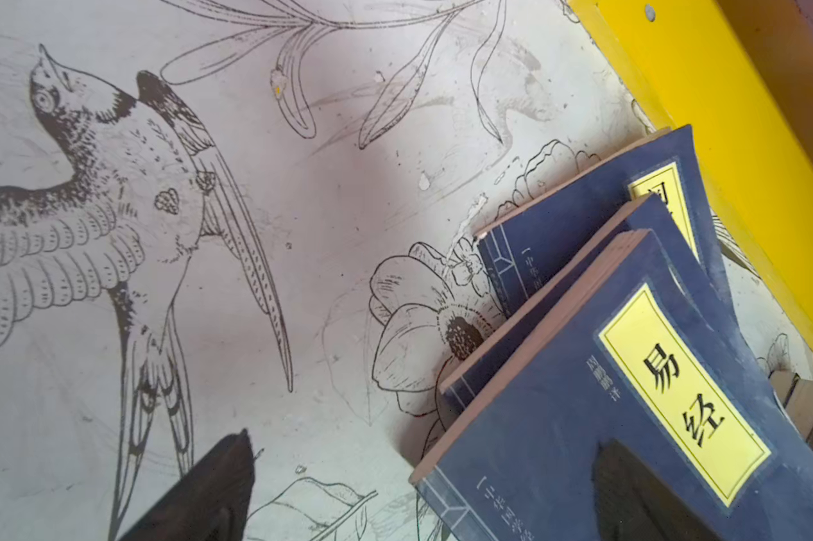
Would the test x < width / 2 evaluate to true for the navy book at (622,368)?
No.
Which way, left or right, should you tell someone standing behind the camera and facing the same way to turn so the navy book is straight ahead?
Right.
